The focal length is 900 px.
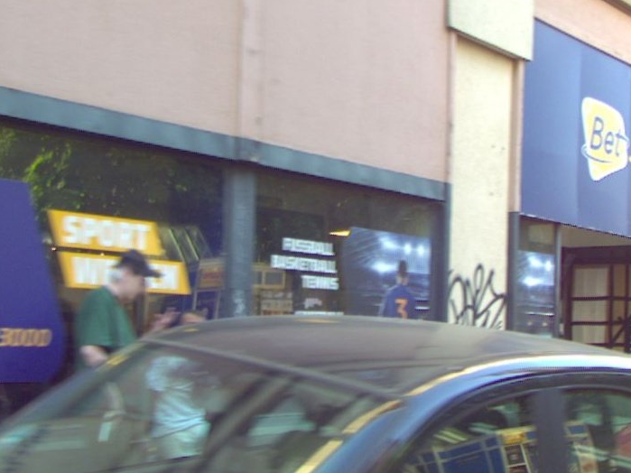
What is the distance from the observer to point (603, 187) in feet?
32.7

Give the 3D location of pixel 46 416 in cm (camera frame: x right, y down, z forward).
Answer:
(-75, 48, 243)

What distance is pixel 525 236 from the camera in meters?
9.45

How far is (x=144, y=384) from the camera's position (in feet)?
7.89

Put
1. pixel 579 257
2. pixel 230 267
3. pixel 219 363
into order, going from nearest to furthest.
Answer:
pixel 219 363 → pixel 230 267 → pixel 579 257

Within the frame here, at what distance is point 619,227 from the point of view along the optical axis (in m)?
10.2

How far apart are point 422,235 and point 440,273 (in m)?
0.38

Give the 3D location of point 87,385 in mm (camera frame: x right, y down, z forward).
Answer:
(-674, 422, 2573)

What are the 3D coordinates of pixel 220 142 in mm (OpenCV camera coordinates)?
(-634, -599, 6007)

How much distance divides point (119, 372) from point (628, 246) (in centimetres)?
1043

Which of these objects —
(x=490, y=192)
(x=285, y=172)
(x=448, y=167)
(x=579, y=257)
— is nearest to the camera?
(x=285, y=172)

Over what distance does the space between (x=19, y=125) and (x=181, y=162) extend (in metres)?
1.67

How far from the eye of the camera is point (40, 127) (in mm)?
5189

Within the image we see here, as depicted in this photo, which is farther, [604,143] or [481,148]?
[604,143]

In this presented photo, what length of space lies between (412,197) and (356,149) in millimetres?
951

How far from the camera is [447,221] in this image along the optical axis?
7.92m

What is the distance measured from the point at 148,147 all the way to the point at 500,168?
13.2ft

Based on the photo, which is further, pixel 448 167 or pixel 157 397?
pixel 448 167

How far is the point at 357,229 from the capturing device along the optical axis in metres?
7.17

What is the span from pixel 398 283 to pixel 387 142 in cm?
111

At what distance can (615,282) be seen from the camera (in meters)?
12.0

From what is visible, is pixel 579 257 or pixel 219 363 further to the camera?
pixel 579 257

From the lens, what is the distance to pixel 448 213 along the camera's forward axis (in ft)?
25.9
